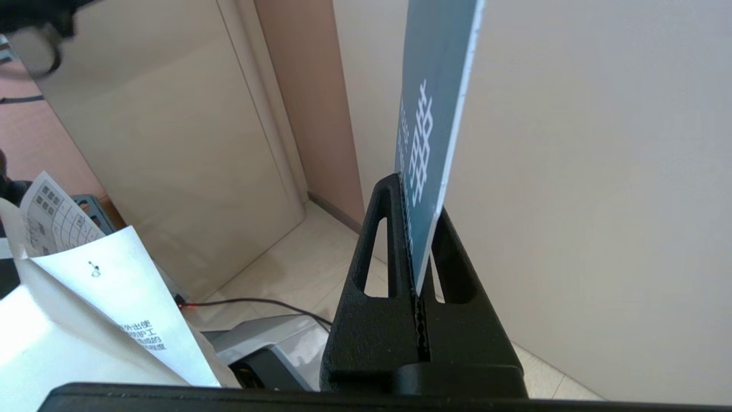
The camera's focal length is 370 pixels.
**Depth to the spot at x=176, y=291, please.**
Roughly 97.0 cm.

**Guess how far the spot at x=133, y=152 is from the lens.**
Roughly 75.0 cm.

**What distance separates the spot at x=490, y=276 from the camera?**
Roughly 74.9 cm.

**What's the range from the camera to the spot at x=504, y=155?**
Roughly 52.6 cm.

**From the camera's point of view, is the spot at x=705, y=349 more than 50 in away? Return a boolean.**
False

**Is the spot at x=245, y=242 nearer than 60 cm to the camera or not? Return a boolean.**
False

